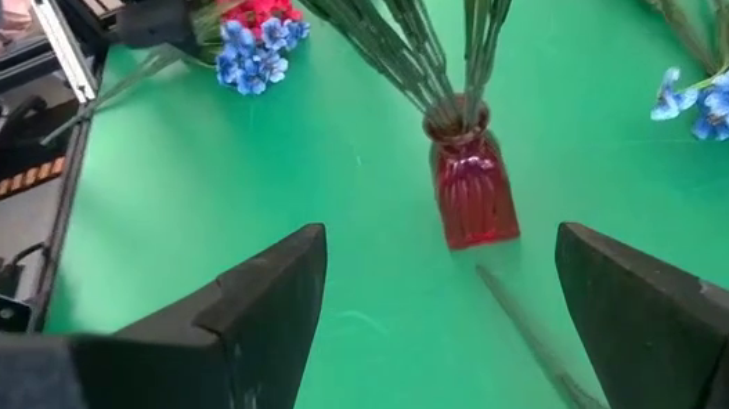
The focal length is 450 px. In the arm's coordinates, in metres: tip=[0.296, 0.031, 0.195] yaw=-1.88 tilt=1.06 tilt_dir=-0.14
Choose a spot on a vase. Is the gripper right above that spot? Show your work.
Vase: pixel (472, 184)
Spot straight below the gripper: (514, 403)
Error right in the image ≈ -0.002 m
Error up in the image ≈ 0.109 m
Image right, in the arm's axes = (cos(yaw), sin(yaw)) = (cos(-1.88), sin(-1.88)) = (-0.304, -0.953)
Image up, in the arm's axes = (-sin(yaw), cos(yaw)) = (0.953, -0.304)
Move = error right · image right + error up · image up = -0.002 · (-0.304, -0.953) + 0.109 · (0.953, -0.304) = (0.104, -0.031) m
Target = tip + move = (0.296, 0.031) + (0.104, -0.031) = (0.400, 0.000) m
Length of the move = √(0.104² + (-0.031)²) = 0.109 m
Lined up (within 0.02 m)? 0.109 ≥ 0.02, so no
